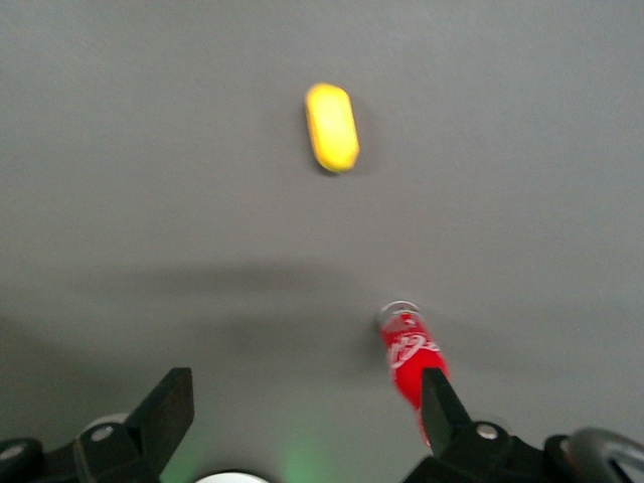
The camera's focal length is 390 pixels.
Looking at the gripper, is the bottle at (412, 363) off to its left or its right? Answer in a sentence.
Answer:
To reach the bottle at (412, 363), the hand has to go right.
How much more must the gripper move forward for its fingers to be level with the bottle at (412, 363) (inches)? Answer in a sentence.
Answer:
For the fingertips to be even with the bottle at (412, 363), the arm must advance 6.8 inches.
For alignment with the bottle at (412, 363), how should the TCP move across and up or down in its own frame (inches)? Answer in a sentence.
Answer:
In the gripper's own frame, pointing the fingers straight at the bottle at (412, 363) calls for a shift of 3.3 inches right and 2.9 inches down.
